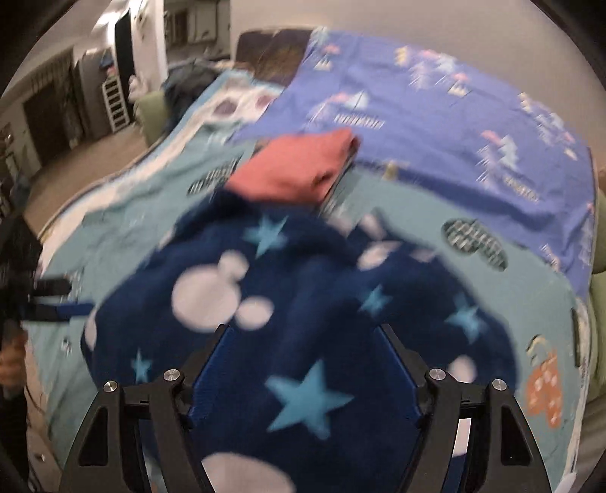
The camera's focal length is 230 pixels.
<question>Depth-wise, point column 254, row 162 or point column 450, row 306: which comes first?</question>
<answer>Point column 450, row 306</answer>
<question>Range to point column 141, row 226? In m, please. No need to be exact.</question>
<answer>0.46 m</answer>
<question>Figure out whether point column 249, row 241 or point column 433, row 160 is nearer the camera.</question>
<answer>Point column 249, row 241</answer>
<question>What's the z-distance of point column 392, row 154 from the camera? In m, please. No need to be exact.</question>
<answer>0.54 m</answer>
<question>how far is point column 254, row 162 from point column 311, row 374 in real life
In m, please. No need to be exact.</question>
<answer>0.36 m</answer>
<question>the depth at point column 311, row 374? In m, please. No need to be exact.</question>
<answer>0.15 m</answer>
